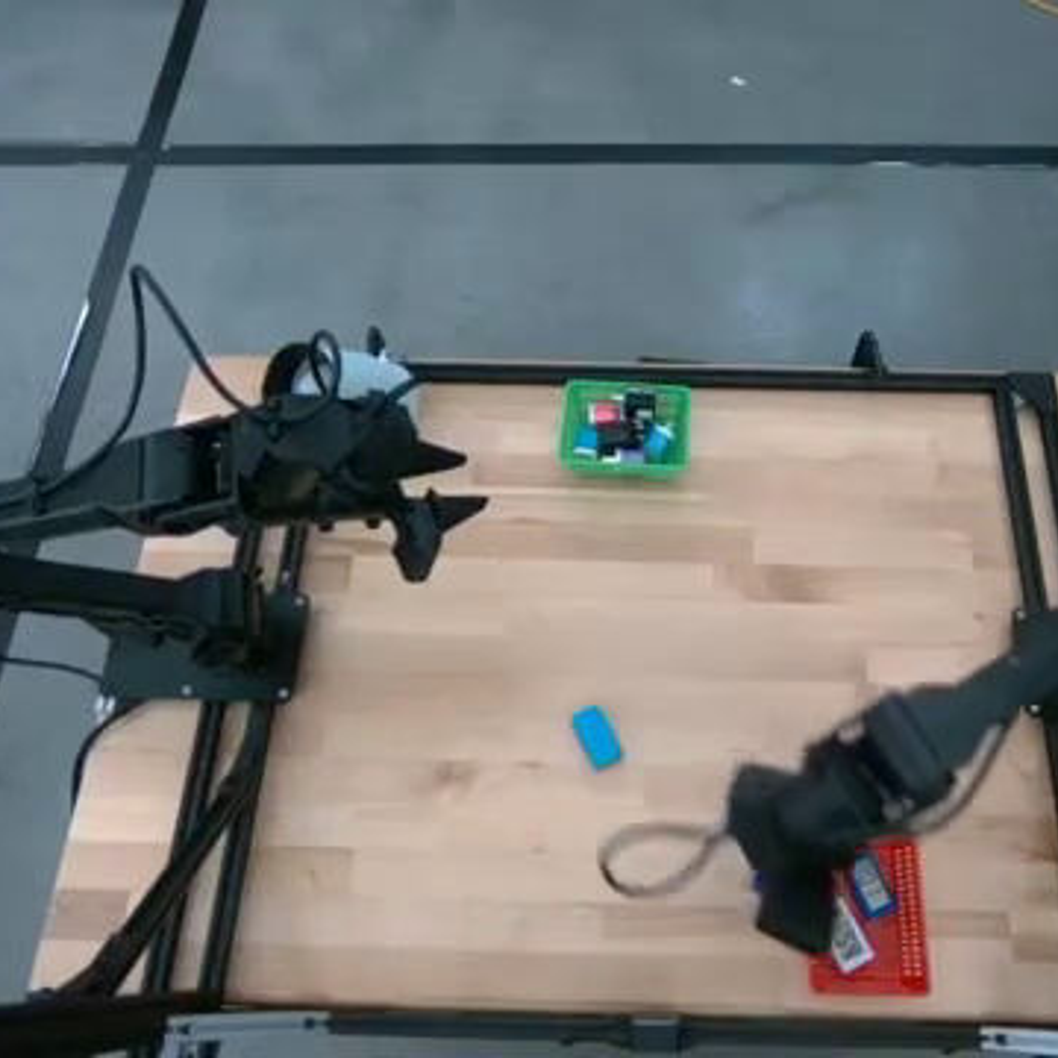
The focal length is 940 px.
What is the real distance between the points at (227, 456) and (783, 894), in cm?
53.8
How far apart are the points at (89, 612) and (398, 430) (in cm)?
35.8
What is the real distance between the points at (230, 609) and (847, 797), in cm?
61.1
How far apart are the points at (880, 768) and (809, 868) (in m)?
0.153
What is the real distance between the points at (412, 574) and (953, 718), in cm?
42.5
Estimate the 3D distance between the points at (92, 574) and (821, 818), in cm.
66.7
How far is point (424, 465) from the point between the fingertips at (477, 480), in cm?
4.9
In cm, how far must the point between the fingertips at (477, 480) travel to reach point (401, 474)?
6.9
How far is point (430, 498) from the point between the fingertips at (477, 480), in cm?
8.3
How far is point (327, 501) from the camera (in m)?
0.745
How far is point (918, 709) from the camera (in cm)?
64.7
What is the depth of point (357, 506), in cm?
76.4
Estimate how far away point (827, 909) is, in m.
0.731
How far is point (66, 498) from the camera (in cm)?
68.3
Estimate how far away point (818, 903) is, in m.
0.733
